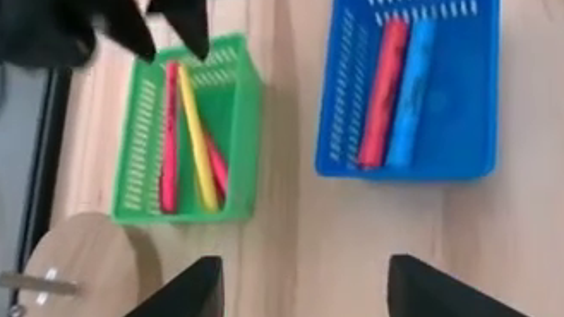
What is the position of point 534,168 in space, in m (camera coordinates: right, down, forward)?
(0.167, 0.007, 0.375)

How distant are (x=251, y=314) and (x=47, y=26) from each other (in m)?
0.276

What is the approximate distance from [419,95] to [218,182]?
179 millimetres

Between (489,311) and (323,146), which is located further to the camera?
(323,146)

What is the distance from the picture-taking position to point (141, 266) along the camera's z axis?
454mm

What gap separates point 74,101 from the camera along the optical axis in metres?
0.594

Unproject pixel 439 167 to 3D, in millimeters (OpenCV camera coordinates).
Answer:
(111, 7, 397)

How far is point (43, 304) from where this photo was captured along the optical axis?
0.478 m

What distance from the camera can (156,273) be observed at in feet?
1.535

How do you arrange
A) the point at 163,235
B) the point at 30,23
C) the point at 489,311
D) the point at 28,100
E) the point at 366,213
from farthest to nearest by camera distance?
the point at 28,100, the point at 163,235, the point at 366,213, the point at 30,23, the point at 489,311

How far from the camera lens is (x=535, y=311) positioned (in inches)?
13.61

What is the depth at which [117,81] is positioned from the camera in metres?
0.575

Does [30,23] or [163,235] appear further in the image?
[163,235]

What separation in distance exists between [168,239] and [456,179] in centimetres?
25.7

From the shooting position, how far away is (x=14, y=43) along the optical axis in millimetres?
232

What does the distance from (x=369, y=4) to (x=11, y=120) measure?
16.30 inches

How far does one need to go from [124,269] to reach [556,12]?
38.3cm

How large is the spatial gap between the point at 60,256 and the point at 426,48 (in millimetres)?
356

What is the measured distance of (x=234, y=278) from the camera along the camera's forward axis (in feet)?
1.452

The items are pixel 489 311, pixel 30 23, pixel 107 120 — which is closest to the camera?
pixel 489 311

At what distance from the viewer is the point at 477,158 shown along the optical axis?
15.26 inches

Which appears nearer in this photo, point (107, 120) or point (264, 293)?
point (264, 293)

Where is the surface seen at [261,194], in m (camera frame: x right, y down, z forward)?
(-0.018, 0.030, 0.458)
